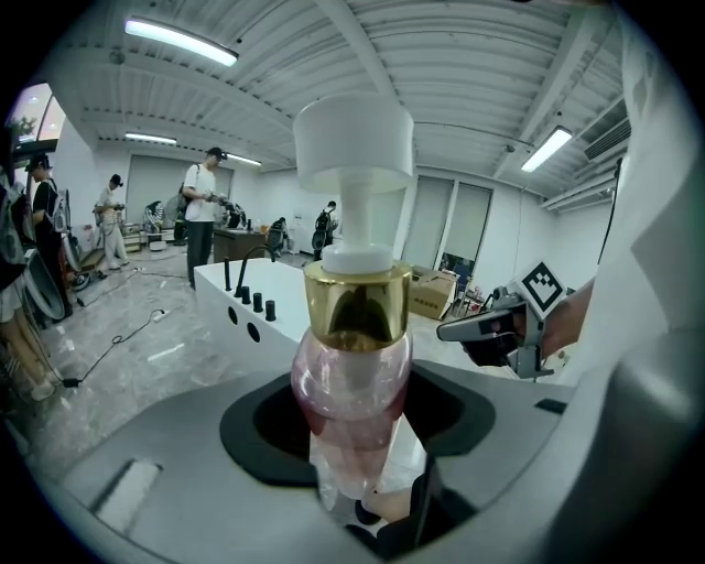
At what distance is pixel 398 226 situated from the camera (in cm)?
380.6

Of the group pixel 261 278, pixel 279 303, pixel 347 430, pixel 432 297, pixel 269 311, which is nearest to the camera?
pixel 347 430

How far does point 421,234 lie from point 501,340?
3875 millimetres

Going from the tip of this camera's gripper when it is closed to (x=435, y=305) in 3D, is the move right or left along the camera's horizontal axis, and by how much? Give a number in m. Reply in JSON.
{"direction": "right", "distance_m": 1.157}

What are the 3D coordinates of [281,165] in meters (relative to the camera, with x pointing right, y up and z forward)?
(-2.355, 3.706, 4.495)

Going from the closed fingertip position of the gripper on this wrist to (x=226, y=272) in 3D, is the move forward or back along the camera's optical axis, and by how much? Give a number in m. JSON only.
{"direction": "forward", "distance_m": 0.682}

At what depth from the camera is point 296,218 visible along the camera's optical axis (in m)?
4.540

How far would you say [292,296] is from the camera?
951 millimetres

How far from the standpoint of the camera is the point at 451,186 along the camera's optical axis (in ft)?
10.236

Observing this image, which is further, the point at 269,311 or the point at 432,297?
the point at 432,297

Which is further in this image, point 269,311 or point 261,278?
point 261,278

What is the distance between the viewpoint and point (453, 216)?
10.550 ft

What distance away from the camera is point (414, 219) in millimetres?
3643

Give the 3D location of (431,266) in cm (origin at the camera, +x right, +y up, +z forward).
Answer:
(179.7, 33.5, 368.2)

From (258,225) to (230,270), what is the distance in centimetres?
127.5

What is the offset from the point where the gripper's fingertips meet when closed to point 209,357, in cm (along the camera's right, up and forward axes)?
(-106.2, -51.1, 81.1)

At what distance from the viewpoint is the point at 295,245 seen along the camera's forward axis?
4.719 meters

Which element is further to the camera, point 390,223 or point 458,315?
point 390,223

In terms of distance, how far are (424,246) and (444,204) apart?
106.0 centimetres

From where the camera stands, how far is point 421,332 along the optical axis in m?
1.979

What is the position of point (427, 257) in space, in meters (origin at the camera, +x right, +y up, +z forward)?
(1.716, 0.541, 3.679)

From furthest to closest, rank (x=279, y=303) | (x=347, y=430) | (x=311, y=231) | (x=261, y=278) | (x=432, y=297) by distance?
(x=311, y=231) > (x=432, y=297) > (x=261, y=278) > (x=279, y=303) > (x=347, y=430)

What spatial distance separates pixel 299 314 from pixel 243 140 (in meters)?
4.899

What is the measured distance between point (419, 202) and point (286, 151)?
3.820m

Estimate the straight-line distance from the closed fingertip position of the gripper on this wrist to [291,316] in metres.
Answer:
0.720

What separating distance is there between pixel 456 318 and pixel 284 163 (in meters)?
5.986

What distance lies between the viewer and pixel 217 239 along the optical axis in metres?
2.007
